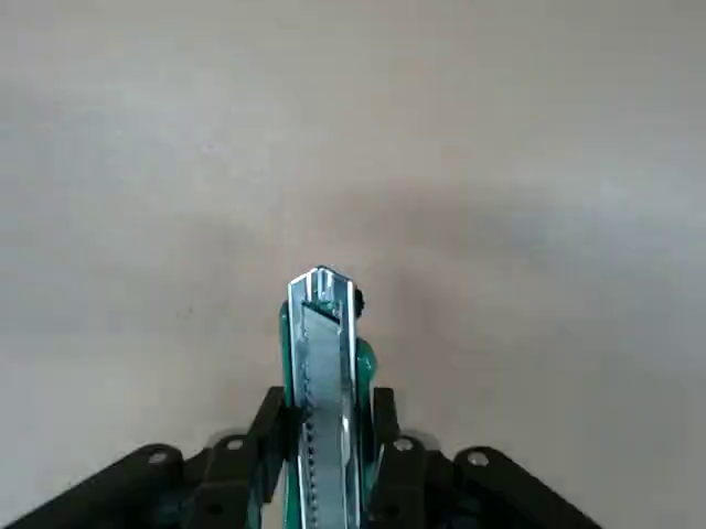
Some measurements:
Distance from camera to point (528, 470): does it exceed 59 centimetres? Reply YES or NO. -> NO
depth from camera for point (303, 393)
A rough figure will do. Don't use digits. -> fourteen centimetres
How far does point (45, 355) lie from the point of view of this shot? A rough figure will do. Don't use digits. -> twenty-five centimetres
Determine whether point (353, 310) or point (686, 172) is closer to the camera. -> point (353, 310)
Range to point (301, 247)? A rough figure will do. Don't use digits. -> twenty-four centimetres
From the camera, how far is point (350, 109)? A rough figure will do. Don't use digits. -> twenty-three centimetres
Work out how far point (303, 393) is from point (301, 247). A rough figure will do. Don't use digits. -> eleven centimetres
